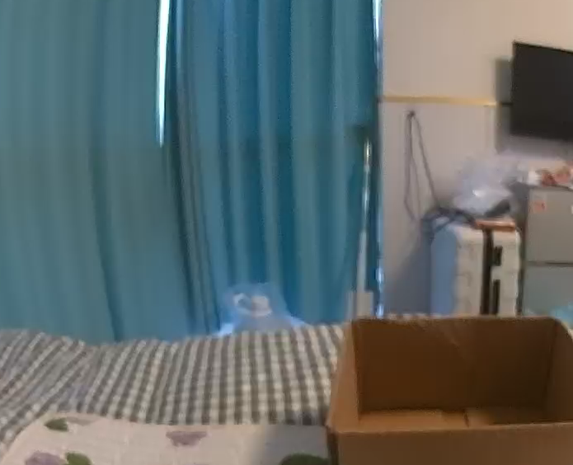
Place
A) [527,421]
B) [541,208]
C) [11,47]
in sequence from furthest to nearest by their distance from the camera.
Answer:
[541,208] > [11,47] > [527,421]

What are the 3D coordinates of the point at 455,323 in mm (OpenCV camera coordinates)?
(164, 87, 472)

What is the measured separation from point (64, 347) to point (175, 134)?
160.9 centimetres

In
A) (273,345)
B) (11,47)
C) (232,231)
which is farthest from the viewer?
(232,231)

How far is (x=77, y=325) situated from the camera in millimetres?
1407

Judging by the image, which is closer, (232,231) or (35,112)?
(35,112)

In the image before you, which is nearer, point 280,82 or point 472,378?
point 472,378

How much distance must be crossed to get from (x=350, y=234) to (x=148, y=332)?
97.7cm

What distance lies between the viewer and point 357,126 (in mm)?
2243

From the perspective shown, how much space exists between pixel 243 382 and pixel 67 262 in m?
0.997

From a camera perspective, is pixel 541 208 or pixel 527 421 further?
pixel 541 208

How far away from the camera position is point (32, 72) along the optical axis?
1.192 m

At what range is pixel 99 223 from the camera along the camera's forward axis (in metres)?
1.615

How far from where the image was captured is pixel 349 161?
2.250m

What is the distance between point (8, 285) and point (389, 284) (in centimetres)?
161.6

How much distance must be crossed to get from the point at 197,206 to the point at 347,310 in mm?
816

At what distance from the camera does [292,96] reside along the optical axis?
7.228 ft

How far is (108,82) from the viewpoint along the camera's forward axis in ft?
5.280

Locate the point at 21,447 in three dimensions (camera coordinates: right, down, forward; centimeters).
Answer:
(-28.3, 19.9, 44.1)

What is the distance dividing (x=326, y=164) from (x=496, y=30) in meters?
0.979

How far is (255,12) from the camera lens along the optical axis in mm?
2189

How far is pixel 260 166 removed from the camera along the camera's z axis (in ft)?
7.465

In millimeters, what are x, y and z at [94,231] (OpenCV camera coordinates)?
(-611, -27, 1545)
